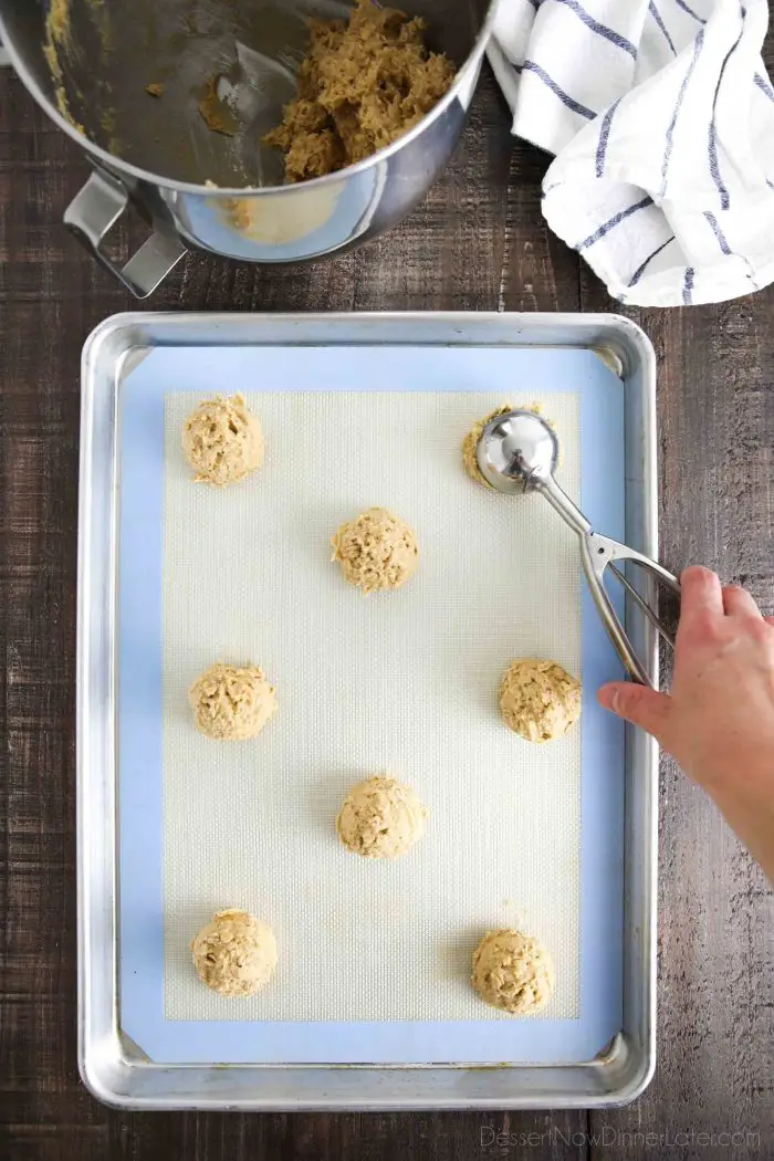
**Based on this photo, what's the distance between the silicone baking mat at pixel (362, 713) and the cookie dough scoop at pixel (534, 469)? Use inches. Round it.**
roughly 7 inches

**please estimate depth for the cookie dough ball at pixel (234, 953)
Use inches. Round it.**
The camera is 27 inches from the cookie dough ball at pixel (234, 953).

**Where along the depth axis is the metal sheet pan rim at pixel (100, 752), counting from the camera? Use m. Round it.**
It's 0.71 meters away.

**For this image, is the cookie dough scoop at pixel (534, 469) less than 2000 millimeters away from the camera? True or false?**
True.

